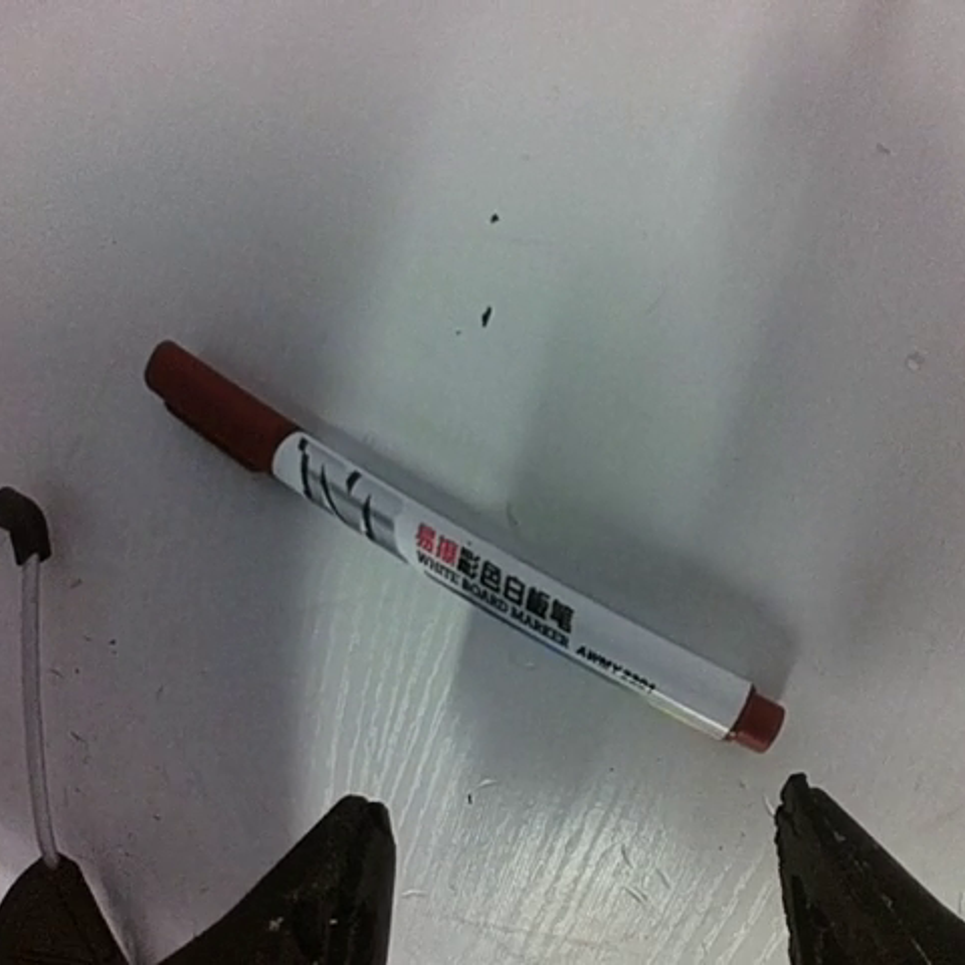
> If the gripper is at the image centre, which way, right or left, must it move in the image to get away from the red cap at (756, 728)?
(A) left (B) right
A
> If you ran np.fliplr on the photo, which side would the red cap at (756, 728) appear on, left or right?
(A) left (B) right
A
